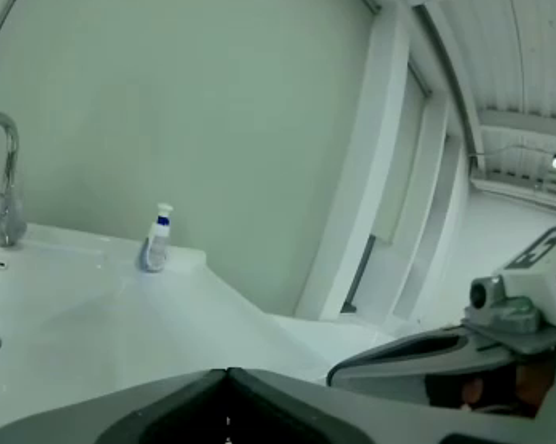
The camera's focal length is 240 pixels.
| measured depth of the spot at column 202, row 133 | 0.743 m |
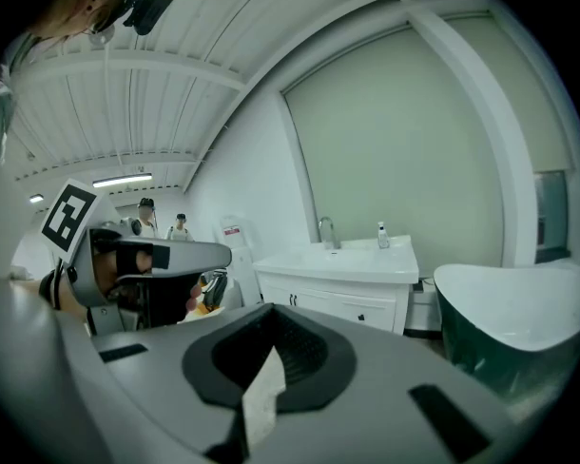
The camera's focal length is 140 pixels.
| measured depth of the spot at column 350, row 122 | 0.939 m |
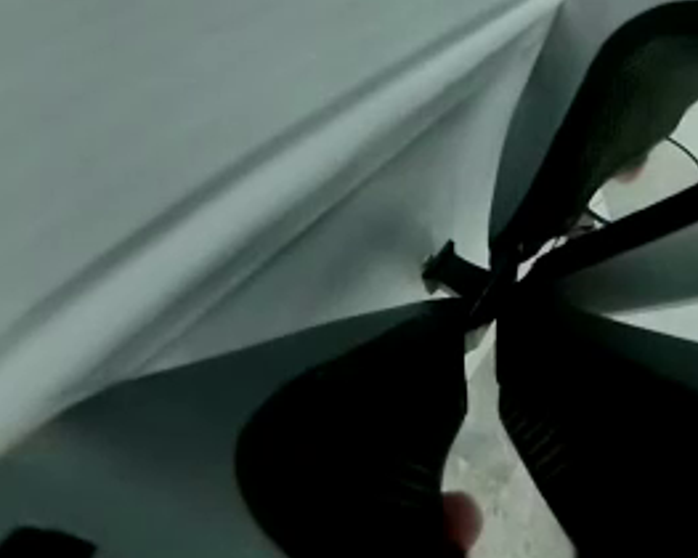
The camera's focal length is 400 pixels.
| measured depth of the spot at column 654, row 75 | 0.075 m |
